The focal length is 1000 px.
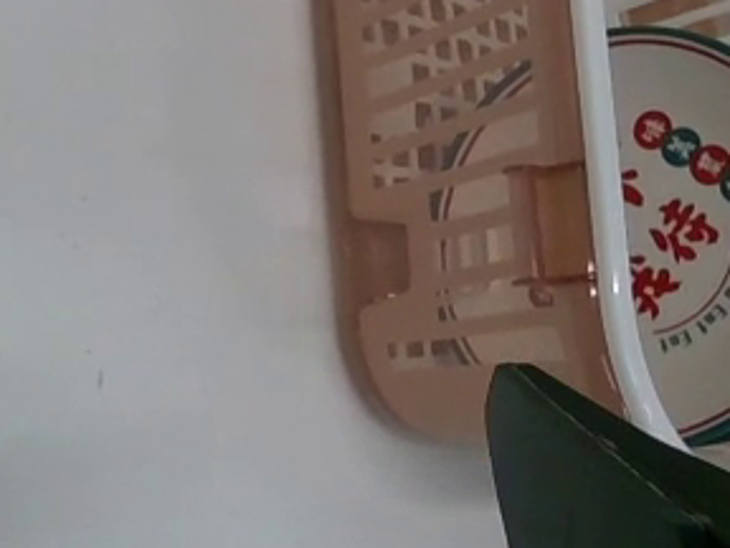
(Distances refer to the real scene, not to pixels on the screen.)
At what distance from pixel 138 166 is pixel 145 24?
0.065 meters

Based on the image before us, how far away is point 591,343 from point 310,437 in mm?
155

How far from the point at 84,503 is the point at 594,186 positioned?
22.7 cm

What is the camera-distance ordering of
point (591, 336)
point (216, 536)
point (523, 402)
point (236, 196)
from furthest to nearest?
point (236, 196) > point (216, 536) > point (591, 336) > point (523, 402)

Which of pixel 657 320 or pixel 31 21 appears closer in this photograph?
pixel 31 21

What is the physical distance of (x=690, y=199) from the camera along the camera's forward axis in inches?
18.72

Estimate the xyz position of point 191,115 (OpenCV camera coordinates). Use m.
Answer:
(-0.078, -0.071, 0.442)

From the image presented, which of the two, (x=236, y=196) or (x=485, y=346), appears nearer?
(x=485, y=346)

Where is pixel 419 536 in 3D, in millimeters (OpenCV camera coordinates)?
(27, 137, 528)

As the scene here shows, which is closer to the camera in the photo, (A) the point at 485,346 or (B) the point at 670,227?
(A) the point at 485,346

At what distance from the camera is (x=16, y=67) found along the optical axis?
0.377 metres

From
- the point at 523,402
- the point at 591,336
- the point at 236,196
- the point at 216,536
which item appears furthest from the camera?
the point at 236,196

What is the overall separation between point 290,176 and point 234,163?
3.6 centimetres

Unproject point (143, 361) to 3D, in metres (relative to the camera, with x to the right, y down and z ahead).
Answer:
(-0.092, 0.036, 0.408)

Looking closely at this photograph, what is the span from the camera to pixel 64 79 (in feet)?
1.291

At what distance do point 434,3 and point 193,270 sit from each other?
160mm

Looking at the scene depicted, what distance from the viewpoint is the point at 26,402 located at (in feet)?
1.196

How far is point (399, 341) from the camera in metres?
0.470

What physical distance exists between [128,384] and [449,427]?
160 mm

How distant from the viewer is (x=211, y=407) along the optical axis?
1.417 feet

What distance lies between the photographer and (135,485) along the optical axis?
39.7cm

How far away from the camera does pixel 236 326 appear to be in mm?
449

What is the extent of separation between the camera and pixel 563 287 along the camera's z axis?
15.06 inches
